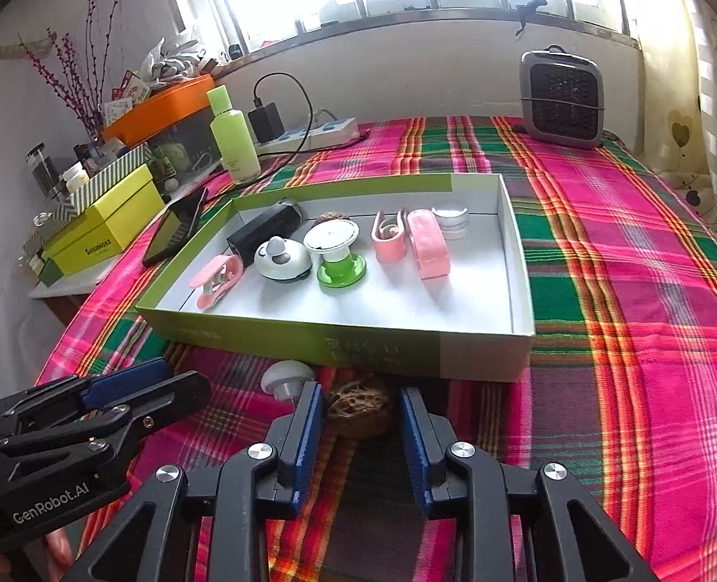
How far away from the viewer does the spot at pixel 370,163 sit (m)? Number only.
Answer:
0.338
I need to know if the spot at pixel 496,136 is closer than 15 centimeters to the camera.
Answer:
no
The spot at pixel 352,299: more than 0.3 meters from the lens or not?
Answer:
no
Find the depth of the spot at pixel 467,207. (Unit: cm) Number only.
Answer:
22.0
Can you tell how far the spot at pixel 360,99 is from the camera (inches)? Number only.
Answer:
22.1
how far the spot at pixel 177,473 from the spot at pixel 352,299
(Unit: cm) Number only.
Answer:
14.0
